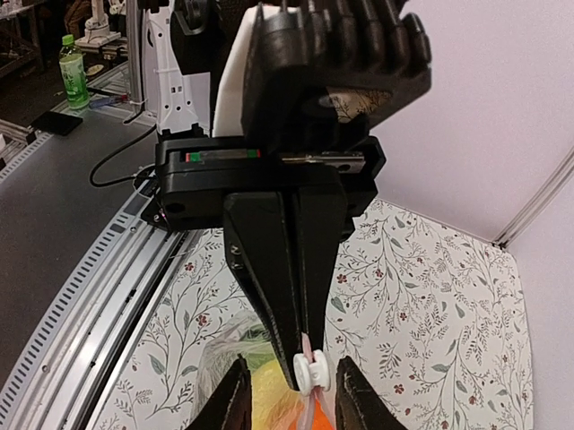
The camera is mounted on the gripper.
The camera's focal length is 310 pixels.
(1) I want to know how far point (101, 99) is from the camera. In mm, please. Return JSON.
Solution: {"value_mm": 721}
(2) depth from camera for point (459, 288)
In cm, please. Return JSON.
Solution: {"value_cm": 53.5}
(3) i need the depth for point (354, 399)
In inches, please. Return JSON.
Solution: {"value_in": 2.6}
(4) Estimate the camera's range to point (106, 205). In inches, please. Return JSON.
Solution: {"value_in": 19.7}
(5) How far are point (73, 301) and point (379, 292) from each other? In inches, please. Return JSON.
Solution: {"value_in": 19.7}
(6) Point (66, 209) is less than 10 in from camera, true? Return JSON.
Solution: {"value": false}
